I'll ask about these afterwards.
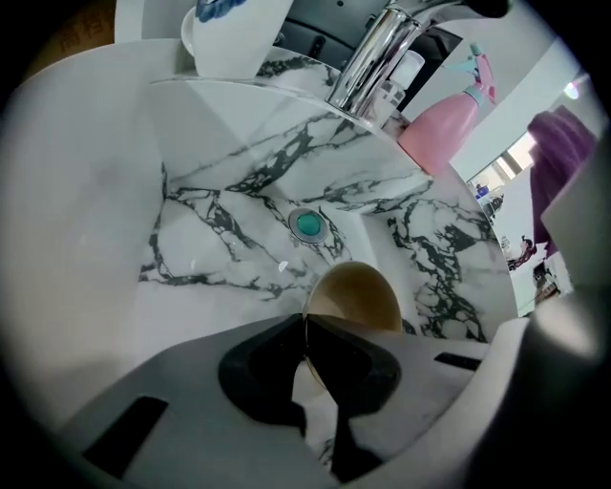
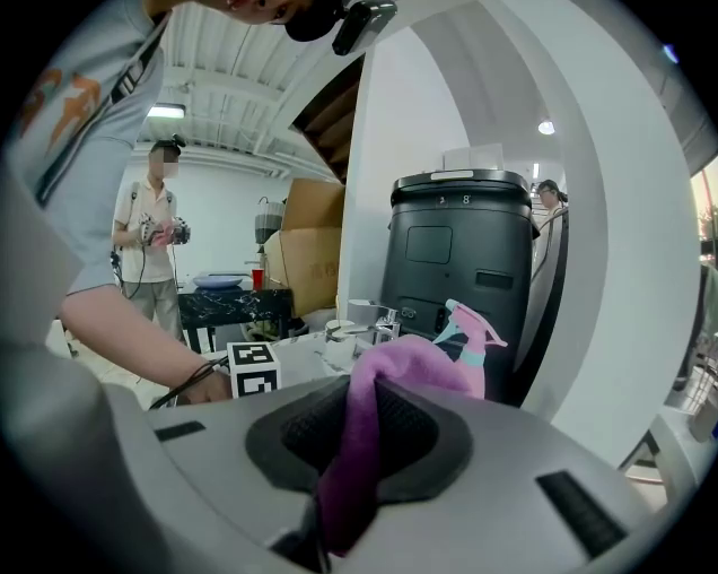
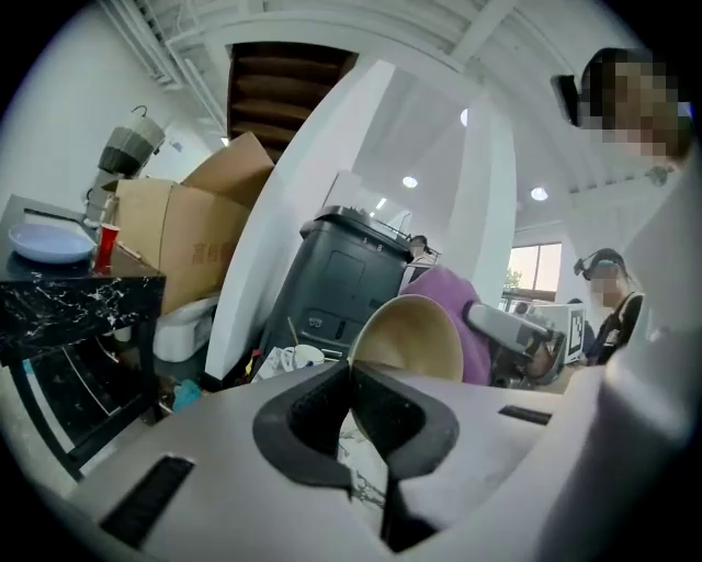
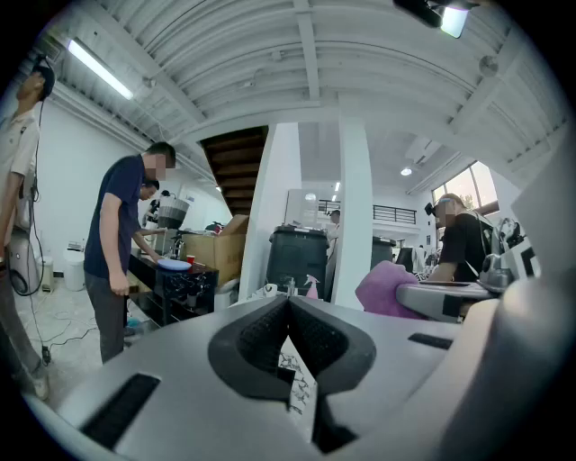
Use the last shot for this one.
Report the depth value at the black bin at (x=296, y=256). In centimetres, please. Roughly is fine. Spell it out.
One hundred twenty-three centimetres

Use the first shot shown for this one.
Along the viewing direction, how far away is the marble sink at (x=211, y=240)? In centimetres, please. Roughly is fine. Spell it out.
Fifteen centimetres

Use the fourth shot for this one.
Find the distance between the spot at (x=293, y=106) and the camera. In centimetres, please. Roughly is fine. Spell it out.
One hundred twenty-five centimetres

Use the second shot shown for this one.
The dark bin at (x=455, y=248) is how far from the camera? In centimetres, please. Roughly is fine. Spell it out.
Forty-nine centimetres

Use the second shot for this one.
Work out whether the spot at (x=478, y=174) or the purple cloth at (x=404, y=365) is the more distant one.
The spot at (x=478, y=174)

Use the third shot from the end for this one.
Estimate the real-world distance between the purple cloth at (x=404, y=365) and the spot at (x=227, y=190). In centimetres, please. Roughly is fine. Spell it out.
Three hundred sixty-three centimetres

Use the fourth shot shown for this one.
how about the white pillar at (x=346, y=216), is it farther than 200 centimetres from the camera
Nope

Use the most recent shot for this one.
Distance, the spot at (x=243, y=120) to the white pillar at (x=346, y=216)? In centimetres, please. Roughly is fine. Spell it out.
One hundred seventy-nine centimetres

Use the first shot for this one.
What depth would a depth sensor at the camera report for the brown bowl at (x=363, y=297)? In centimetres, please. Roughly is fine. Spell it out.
Fourteen centimetres

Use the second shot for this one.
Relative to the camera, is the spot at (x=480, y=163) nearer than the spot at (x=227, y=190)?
Yep

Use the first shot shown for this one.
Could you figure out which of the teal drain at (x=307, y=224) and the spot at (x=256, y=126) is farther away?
The teal drain at (x=307, y=224)

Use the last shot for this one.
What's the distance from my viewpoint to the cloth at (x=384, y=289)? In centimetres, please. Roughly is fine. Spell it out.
Fourteen centimetres

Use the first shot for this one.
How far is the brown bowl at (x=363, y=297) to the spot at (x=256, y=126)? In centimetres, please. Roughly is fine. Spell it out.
Twenty centimetres

